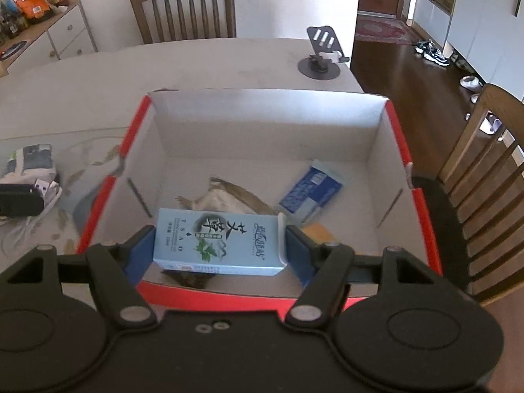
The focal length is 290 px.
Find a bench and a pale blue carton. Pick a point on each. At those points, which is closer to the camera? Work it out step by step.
Bench: at (112, 80), depth: about 57.0 cm
Pale blue carton: at (219, 241), depth: about 12.8 cm
Compare the depths: 12.8 < 57.0
Closer: pale blue carton
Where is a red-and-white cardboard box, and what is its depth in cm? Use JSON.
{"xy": [380, 139], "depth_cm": 30.1}
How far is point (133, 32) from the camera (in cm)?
127.7
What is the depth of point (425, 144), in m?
1.337
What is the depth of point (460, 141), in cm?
57.7
